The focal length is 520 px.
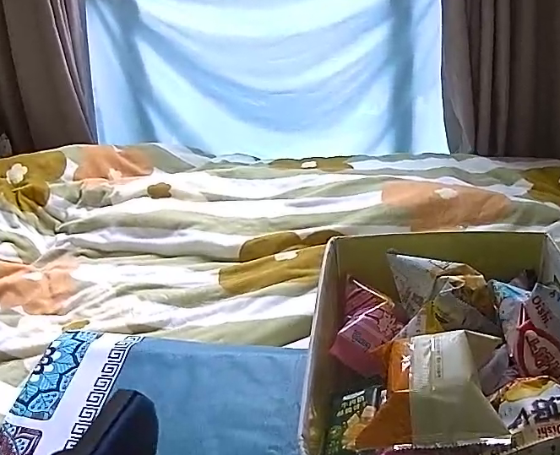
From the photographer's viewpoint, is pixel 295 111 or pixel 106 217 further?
pixel 295 111

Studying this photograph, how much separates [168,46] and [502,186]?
3.597ft

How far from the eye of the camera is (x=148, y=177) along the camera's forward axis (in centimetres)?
132.9

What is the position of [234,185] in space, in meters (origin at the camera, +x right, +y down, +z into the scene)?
(-0.112, -0.102, 1.254)

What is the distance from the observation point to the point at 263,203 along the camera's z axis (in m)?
1.170

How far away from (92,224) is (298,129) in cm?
73.2

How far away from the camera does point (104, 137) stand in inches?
68.58

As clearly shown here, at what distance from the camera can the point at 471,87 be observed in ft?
4.465

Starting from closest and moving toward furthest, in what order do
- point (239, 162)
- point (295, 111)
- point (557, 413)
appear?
1. point (557, 413)
2. point (239, 162)
3. point (295, 111)

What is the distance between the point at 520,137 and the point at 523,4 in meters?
0.404

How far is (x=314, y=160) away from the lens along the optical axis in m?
1.407

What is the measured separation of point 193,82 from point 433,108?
30.22 inches

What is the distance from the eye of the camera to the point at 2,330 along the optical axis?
35.78 inches

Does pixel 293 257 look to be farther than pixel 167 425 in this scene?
Yes

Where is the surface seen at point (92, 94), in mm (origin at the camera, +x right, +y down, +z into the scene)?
(-654, -453, 1662)

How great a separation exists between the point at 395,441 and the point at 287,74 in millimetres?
1407

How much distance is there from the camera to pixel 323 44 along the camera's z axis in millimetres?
1514

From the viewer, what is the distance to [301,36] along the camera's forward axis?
151.4cm

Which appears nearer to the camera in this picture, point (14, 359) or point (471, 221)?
point (14, 359)

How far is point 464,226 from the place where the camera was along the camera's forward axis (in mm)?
1018

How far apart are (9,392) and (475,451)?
837 mm

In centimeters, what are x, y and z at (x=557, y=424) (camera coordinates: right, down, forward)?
(16.4, 11.9, 26.3)

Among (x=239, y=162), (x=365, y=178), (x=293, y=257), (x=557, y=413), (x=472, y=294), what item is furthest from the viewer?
(x=239, y=162)
